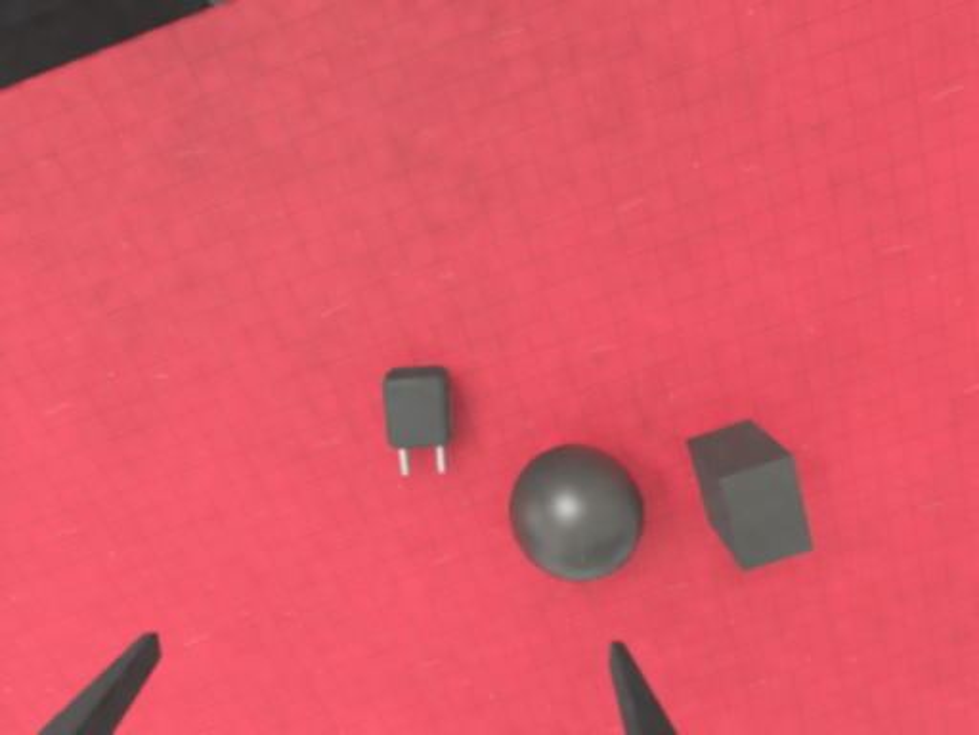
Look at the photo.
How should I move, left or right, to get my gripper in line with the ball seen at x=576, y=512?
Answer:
Right.
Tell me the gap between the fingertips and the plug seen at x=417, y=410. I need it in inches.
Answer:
7.2 in.
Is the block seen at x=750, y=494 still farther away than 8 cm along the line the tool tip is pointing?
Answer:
Yes.
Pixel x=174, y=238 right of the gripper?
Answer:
No.
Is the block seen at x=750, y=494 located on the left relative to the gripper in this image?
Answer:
No.
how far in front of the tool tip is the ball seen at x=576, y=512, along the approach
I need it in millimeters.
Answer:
147 mm.
